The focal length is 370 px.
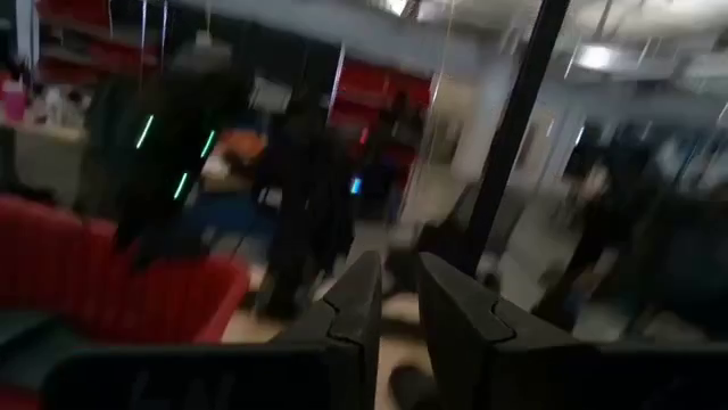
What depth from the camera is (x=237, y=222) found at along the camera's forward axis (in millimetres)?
2012

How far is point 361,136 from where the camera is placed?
4225 millimetres

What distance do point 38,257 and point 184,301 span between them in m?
0.223

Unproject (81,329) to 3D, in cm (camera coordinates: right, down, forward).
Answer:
(-46.0, 19.6, 58.8)

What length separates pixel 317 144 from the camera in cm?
67.2

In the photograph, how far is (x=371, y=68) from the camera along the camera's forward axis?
435.3 centimetres

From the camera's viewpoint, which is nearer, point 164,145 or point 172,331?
point 164,145

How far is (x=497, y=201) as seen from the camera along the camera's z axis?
2.405 feet

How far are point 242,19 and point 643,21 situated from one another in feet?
14.945

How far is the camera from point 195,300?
580 millimetres

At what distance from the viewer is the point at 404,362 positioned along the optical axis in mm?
738

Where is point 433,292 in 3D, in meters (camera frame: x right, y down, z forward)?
(0.016, 0.020, 0.086)

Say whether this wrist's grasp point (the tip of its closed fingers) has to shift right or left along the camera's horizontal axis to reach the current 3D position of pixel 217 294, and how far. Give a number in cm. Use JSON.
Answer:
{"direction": "left", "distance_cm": 24.4}

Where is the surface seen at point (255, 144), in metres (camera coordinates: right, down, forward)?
(-0.750, -0.432, 2.480)

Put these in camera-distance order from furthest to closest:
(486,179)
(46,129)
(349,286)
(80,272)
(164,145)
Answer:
(46,129) → (486,179) → (80,272) → (164,145) → (349,286)

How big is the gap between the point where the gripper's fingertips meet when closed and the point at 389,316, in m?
0.801

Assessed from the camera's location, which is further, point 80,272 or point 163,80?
point 80,272

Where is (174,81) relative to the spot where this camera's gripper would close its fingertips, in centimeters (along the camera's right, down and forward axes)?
(-21.8, -15.6, 28.6)

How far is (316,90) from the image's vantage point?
4.378m

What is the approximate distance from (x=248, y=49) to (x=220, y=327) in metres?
4.559

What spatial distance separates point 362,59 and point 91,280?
4.236m

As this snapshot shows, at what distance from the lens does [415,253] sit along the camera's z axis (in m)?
2.288

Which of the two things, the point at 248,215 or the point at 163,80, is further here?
the point at 248,215

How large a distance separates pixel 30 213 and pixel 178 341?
287mm

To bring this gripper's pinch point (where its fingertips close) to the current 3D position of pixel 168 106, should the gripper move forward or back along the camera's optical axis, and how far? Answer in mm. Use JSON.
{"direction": "forward", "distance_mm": 266}

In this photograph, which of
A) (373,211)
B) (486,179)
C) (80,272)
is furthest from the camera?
(373,211)

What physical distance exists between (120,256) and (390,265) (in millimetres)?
1756
